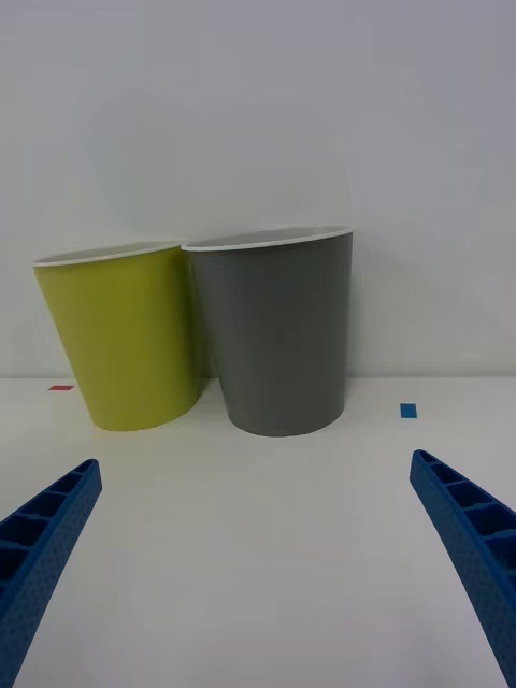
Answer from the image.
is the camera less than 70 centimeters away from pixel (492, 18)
yep
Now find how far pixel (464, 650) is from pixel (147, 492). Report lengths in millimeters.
roughly 298 millimeters
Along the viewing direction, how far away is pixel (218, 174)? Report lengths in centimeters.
roughly 57.6 centimeters
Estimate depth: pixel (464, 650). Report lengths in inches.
roughly 10.0 inches
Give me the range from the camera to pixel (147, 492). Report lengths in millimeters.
roughly 430 millimeters
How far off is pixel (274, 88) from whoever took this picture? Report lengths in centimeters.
roughly 52.2 centimeters
